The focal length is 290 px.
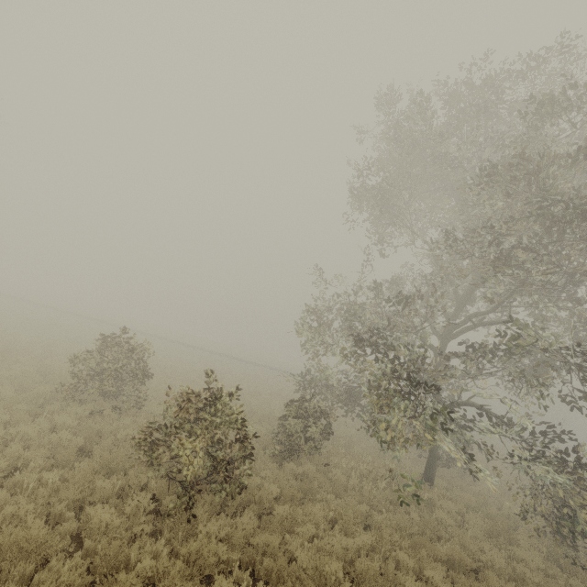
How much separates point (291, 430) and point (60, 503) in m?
6.90

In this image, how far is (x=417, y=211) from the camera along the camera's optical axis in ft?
51.2

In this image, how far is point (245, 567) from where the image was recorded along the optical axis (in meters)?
6.15

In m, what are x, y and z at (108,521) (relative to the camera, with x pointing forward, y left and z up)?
(5.68, 3.57, -4.41)

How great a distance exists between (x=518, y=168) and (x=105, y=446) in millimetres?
14720

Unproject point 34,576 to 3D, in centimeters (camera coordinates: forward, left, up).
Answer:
(482, 426, -465)

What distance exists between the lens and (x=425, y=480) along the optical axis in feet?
41.4

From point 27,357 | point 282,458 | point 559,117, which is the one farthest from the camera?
point 27,357

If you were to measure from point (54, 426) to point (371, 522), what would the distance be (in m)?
10.7

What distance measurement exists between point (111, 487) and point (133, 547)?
6.65 ft

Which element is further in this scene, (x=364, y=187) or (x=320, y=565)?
(x=364, y=187)

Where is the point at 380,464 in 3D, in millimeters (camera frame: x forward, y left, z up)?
(13742, -4058, -8009)

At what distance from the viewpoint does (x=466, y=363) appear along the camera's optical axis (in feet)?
32.4

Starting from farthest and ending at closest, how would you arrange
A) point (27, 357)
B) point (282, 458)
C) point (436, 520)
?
point (27, 357) > point (282, 458) > point (436, 520)

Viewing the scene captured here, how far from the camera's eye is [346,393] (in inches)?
610

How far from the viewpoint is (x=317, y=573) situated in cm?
601

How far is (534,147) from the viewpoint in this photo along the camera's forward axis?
8844 millimetres

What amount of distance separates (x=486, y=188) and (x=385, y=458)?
13.2 meters

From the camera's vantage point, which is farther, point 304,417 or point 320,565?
point 304,417

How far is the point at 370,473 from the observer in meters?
11.7

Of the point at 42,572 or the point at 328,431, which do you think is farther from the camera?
the point at 328,431

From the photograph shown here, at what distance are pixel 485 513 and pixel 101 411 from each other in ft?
49.8
